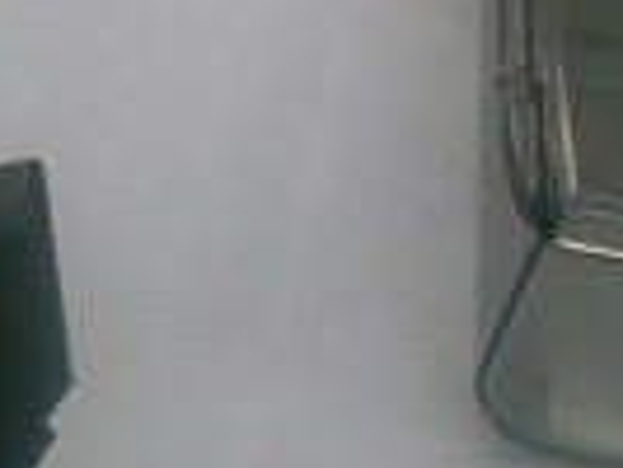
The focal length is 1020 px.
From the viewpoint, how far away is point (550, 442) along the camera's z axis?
15.5cm

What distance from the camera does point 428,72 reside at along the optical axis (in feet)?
0.727

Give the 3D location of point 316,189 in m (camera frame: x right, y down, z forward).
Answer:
(0.002, -0.008, 0.188)

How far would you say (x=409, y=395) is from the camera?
0.159m

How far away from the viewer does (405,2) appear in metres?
0.241

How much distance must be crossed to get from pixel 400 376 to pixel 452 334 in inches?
0.54

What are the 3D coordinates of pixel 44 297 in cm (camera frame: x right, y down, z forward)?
(-2.2, 0.5, 8.9)

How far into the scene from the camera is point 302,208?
18.4 centimetres

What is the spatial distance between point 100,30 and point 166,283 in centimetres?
6.9

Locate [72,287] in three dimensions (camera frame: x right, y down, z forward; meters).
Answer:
(-0.036, 0.008, 0.163)

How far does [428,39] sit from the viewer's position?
0.757ft

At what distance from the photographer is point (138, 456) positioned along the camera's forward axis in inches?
5.68

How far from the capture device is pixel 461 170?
7.88 inches

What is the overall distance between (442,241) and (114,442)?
0.070 meters

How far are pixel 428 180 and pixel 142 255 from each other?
0.189 feet

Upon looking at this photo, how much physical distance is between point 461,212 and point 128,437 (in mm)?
76

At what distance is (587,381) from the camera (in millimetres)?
144
